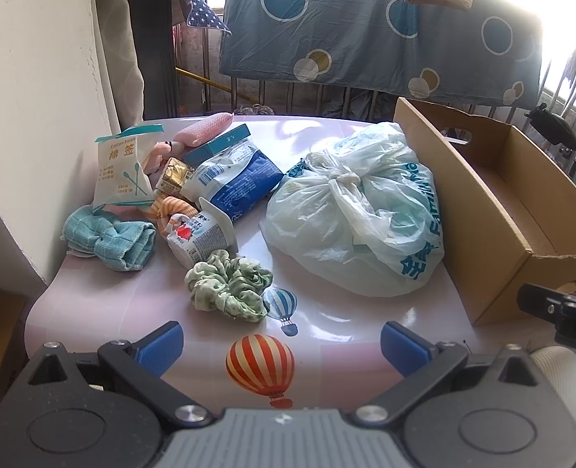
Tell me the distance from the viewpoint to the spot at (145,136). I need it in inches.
15.0 in.
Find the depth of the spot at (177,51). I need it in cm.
133.5 cm.
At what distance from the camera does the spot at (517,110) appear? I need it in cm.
133.3 cm.
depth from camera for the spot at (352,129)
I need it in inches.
23.9 in.
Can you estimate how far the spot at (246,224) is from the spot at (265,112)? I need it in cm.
121.9 cm.
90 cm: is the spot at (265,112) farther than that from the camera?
Yep.
